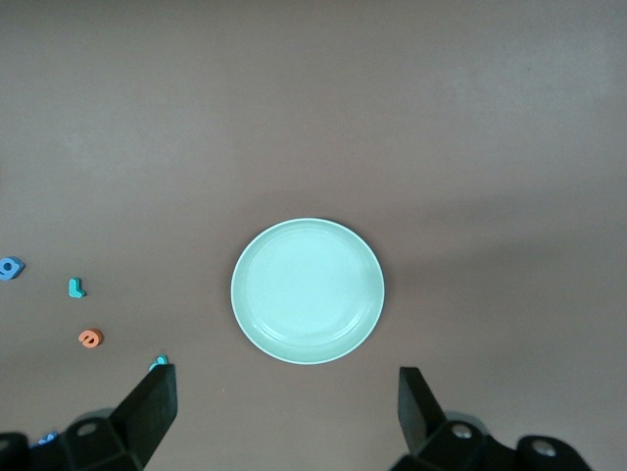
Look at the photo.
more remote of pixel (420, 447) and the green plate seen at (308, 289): the green plate seen at (308, 289)
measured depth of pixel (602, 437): 566mm
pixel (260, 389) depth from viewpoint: 544mm
